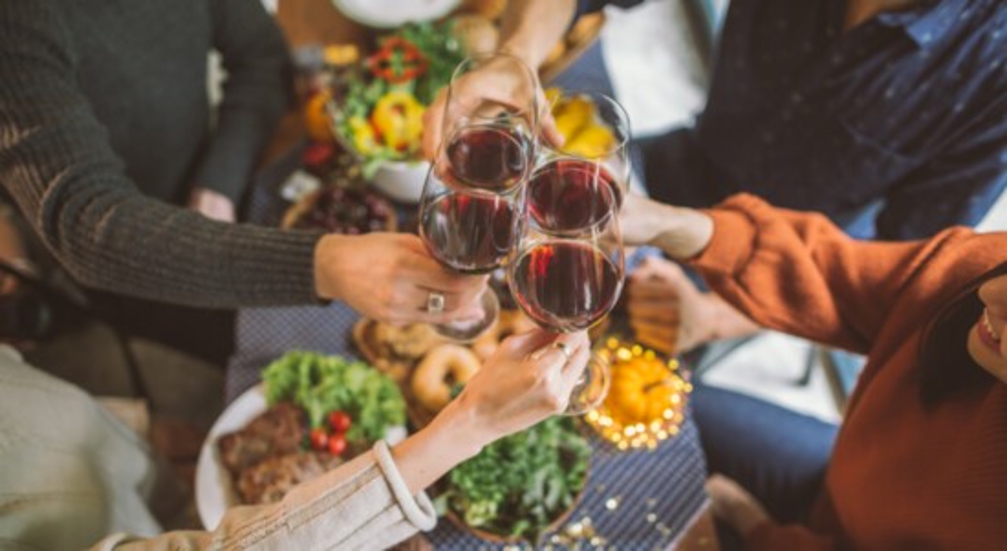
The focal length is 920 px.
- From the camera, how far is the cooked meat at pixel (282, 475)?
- Roughly 0.950 m.
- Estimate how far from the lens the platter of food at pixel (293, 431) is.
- About 0.993 m.
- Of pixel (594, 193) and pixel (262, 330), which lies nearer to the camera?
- Looks like pixel (594, 193).
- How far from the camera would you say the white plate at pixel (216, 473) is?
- Roughly 0.968 m.
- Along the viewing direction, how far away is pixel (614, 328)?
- Close to 1.102 m.
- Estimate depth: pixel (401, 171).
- 1.113 m.
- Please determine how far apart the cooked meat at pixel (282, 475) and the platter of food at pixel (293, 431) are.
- Approximately 0.057 m.
